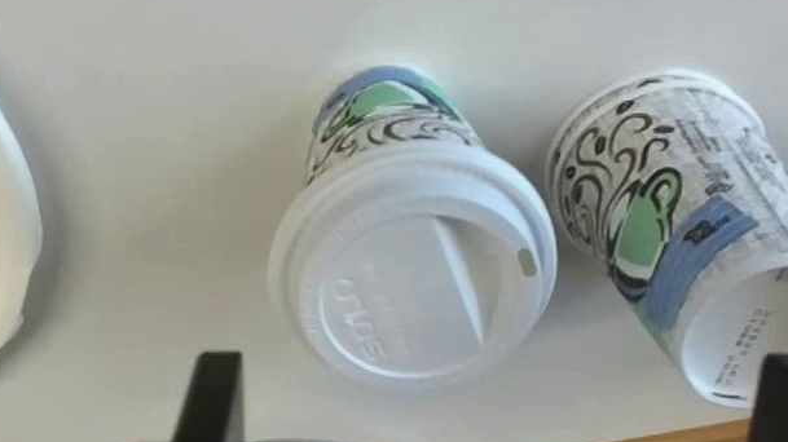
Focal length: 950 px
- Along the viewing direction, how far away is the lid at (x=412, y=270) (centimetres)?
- 28.7 centimetres
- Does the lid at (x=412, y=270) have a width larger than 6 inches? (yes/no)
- no
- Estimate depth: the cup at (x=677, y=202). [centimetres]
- 32.8 centimetres
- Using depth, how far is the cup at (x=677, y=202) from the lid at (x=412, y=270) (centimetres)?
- 10.7 centimetres
